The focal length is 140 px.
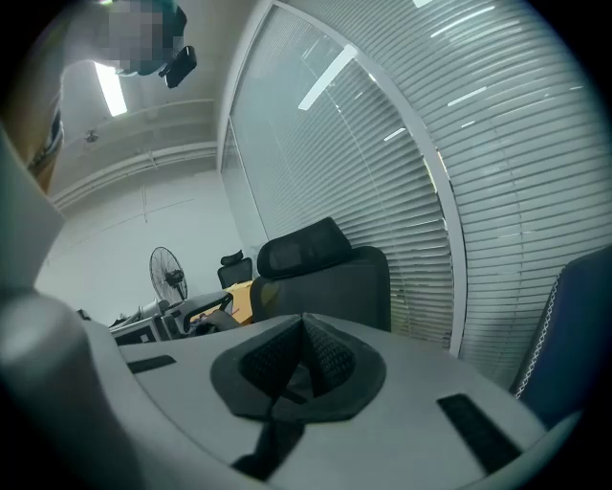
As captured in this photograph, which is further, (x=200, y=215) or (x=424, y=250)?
(x=200, y=215)

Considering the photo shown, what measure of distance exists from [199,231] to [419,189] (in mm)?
2366

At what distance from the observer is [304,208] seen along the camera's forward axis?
67.1cm

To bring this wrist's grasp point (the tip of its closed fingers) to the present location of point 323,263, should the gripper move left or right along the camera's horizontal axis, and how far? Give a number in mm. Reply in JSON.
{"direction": "right", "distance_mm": 67}

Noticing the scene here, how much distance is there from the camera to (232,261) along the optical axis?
67.58 inches

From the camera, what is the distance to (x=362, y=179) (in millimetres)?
409

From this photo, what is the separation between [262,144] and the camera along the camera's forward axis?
0.778 m

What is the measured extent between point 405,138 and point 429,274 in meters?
0.368

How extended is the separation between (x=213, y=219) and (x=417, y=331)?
7.901 feet

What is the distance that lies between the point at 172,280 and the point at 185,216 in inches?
37.52

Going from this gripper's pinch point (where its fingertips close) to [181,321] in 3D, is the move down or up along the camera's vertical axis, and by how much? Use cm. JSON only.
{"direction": "down", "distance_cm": 6.4}

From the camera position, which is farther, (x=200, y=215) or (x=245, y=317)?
(x=200, y=215)

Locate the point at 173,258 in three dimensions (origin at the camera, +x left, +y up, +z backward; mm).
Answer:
(1755, -242, -1521)

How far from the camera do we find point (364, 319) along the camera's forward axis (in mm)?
363

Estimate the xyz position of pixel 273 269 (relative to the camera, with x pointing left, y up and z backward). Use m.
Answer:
(0.122, -0.107, -0.528)

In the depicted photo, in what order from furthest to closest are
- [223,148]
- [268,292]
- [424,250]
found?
1. [223,148]
2. [268,292]
3. [424,250]

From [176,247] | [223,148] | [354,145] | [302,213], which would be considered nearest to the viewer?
[354,145]

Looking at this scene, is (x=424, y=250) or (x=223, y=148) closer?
(x=424, y=250)

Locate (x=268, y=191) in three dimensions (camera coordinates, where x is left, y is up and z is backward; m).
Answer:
(0.242, 0.317, -0.895)

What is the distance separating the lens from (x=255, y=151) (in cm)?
86.5

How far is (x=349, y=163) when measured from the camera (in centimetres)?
42.3

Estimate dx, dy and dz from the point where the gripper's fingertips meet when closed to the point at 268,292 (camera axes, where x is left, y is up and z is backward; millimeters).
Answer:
(138, -147, -426)

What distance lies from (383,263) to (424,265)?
0.117 meters

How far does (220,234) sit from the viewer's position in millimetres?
1922

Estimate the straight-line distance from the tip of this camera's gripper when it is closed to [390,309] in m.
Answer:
0.354

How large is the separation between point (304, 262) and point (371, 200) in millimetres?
298

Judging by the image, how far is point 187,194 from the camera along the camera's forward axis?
179.7 centimetres
